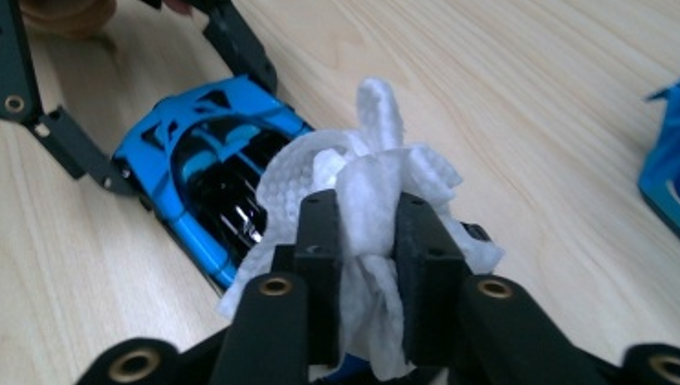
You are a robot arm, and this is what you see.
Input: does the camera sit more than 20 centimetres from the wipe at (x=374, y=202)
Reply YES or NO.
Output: NO
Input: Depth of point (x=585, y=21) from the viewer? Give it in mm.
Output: 218 millimetres
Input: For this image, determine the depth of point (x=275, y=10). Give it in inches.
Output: 9.1 inches
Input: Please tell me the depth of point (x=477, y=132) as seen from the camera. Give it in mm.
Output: 178 millimetres
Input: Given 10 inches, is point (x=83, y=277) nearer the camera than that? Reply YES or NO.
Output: YES
